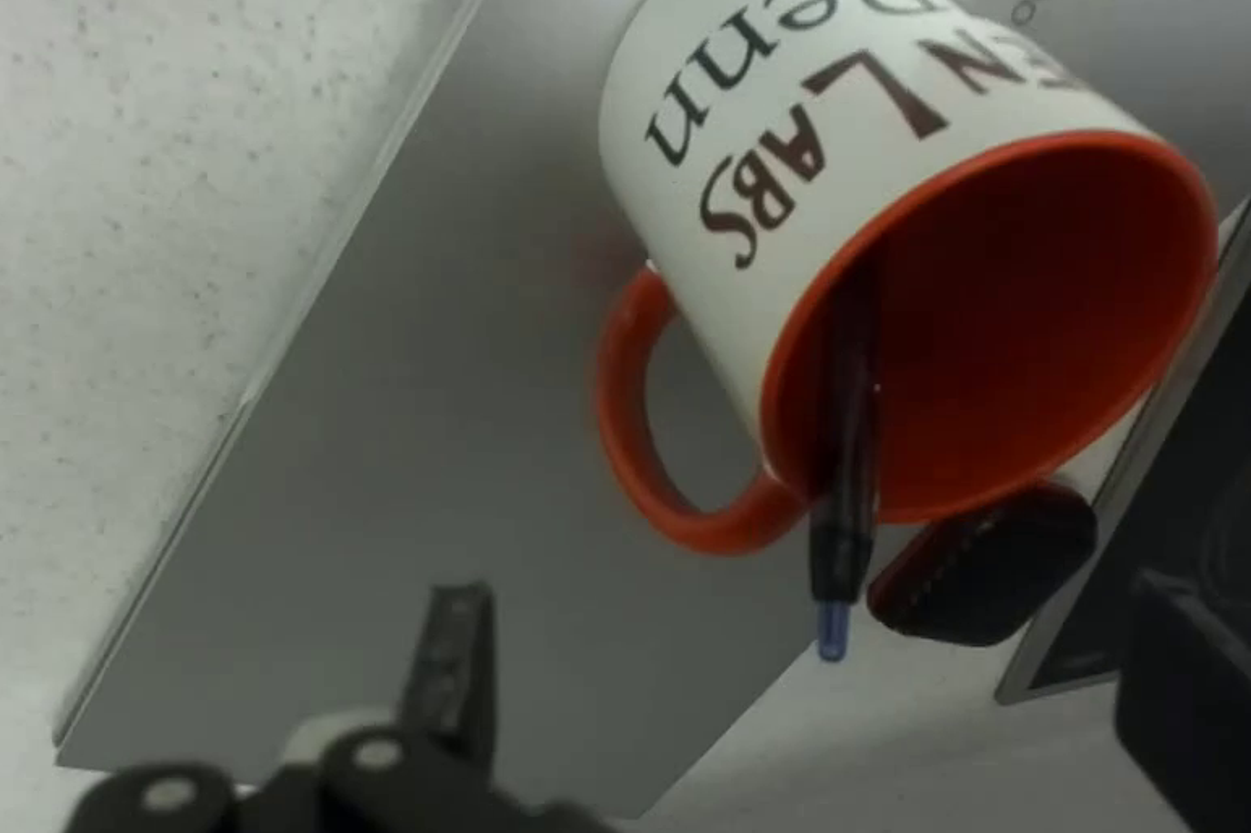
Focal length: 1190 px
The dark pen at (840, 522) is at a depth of 21.0 cm.
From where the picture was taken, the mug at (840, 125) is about 19.3 cm away.
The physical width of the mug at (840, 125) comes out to 12.0 cm.
